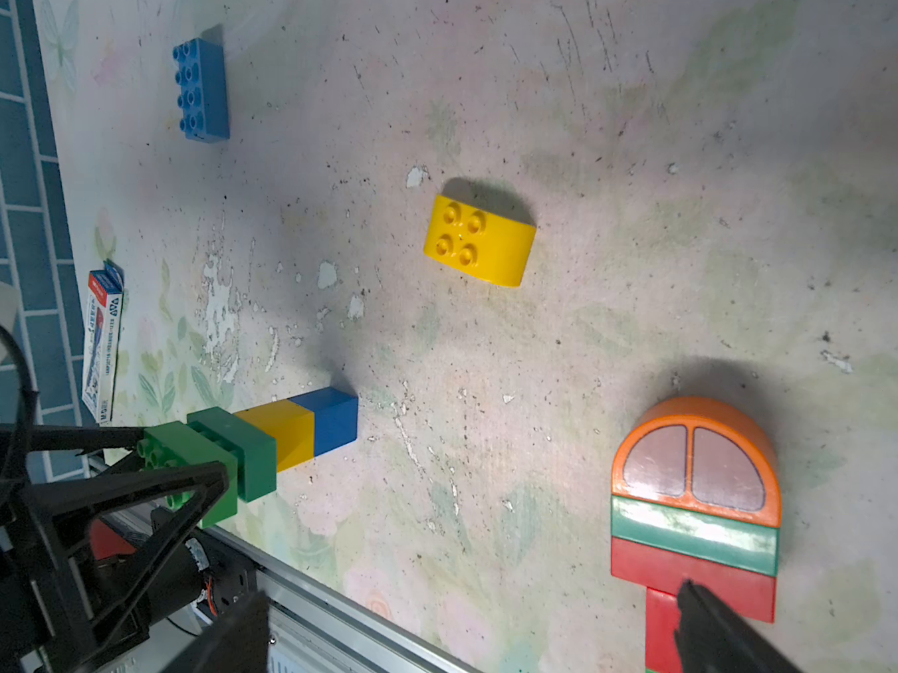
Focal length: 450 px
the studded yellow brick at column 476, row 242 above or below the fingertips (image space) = above
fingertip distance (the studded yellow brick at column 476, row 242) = 174 mm
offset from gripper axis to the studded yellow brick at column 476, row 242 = 6 mm to the right, then 30 mm up
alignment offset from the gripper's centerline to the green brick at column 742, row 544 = 107 mm to the right, then 51 mm down
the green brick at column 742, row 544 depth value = 173 mm
